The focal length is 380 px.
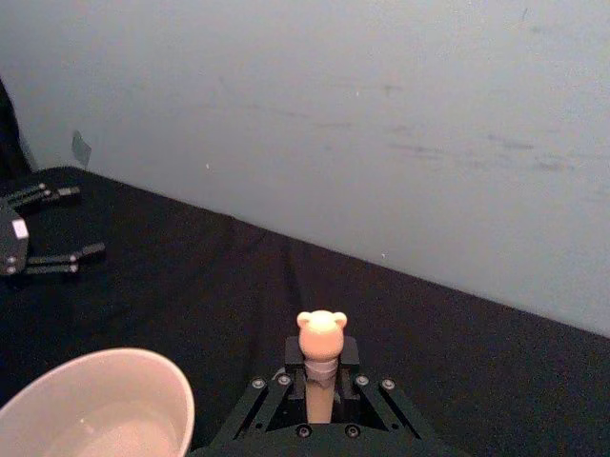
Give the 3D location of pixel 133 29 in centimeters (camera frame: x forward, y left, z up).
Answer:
(51.6, 23.4, 27.6)

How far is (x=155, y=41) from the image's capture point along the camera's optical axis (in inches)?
19.87

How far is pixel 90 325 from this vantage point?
15.64 inches

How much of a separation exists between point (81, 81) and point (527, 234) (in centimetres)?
69.7

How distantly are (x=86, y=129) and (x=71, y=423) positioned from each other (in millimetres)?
567

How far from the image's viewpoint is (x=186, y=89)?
51.7 cm

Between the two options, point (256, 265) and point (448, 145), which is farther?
point (256, 265)

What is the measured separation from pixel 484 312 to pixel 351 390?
1.079 ft

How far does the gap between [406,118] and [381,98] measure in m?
0.033

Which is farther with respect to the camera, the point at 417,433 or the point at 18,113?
the point at 18,113

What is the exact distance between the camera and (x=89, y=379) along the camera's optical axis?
28.1 centimetres

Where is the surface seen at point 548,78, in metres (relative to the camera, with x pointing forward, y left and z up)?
(0.313, -0.207, 0.127)

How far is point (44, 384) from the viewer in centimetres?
26.5

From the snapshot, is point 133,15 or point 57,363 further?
point 133,15

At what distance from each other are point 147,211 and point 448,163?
456mm

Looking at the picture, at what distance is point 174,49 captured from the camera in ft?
1.627

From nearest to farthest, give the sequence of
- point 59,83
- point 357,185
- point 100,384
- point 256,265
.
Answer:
point 100,384, point 357,185, point 256,265, point 59,83

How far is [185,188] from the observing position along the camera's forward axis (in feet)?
2.028

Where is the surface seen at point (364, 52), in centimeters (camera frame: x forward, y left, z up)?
(37.8, -6.3, 17.8)

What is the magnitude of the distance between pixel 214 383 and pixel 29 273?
0.591 feet

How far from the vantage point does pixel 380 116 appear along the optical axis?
0.401m

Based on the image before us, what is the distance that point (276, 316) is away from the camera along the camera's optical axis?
1.334 feet

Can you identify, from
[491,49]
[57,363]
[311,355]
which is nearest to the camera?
[311,355]
